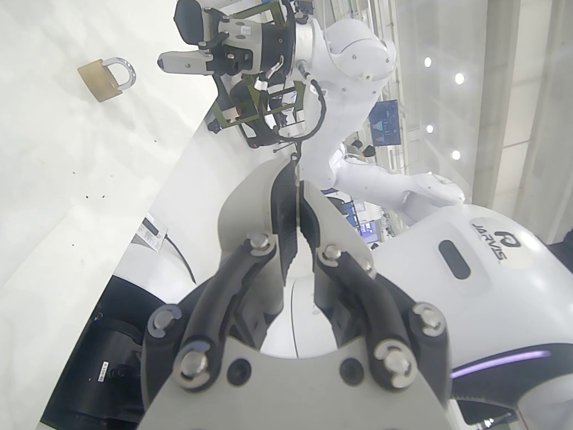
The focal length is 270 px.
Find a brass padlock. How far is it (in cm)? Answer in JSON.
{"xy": [101, 81], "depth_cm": 31.3}
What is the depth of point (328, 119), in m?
0.402
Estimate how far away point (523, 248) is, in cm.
35.7
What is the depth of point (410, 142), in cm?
553.1
